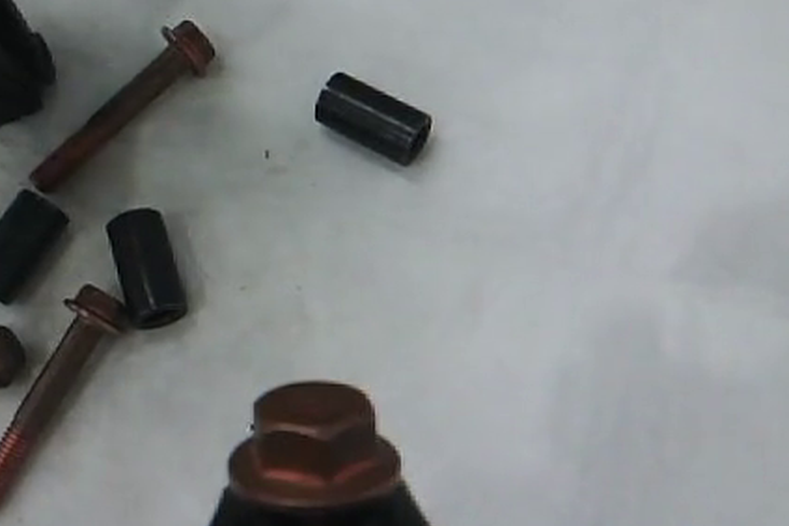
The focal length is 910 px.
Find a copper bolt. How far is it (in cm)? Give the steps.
Position in the image: (191, 51)
Endpoints: (58, 187), (201, 32)
Span in pixels = √((201 - 58)² + (187 - 32)²) = 211 px
Real span ≈ 7.0 cm
Distance from the camera = focal length × real span / span in pixels = 910 × 7.0 / 211 = 30.2 cm
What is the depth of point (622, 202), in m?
0.273
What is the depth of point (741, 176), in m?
0.269
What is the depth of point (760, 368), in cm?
25.2
